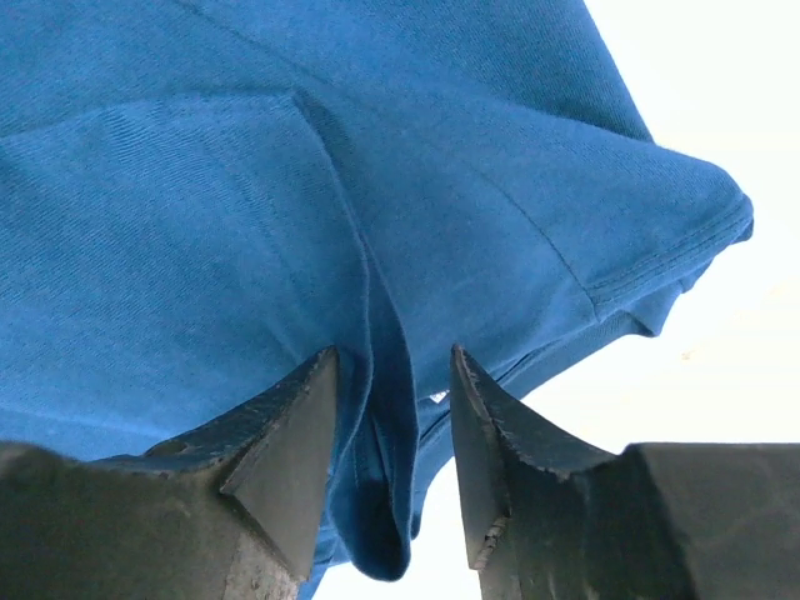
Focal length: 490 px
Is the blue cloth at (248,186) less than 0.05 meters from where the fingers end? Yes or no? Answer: no
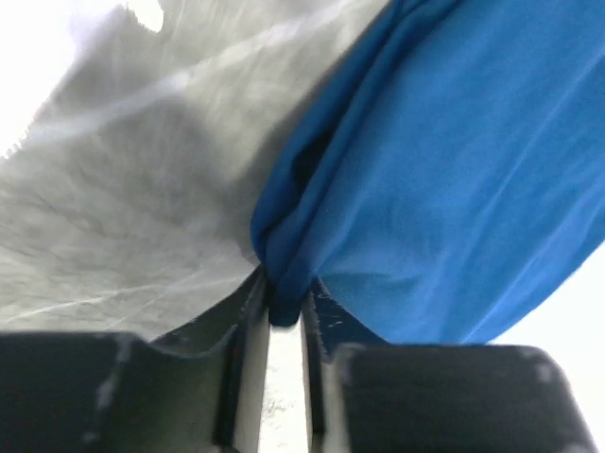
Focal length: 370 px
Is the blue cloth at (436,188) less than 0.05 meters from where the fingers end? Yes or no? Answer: no
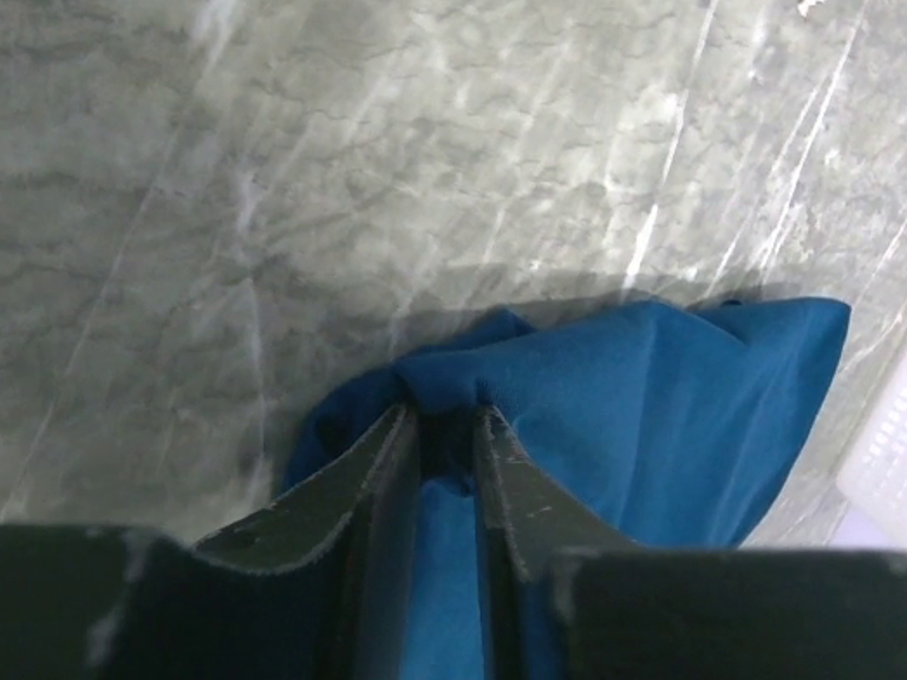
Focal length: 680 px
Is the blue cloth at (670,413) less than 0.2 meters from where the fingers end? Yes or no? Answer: yes
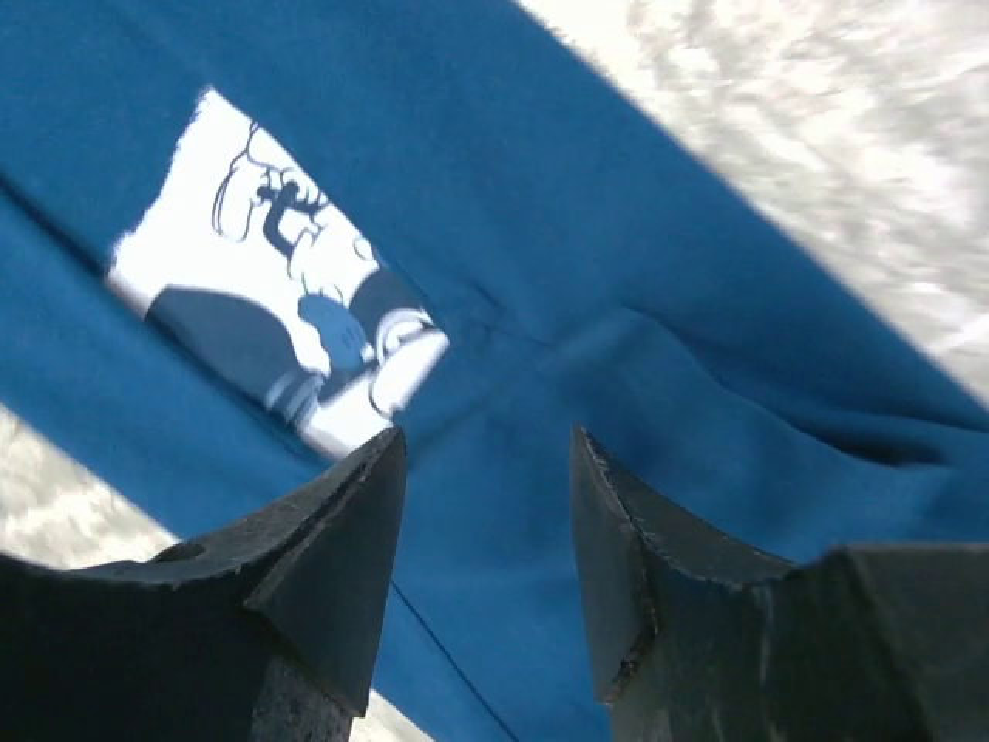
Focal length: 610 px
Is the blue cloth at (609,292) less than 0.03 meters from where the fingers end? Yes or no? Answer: no
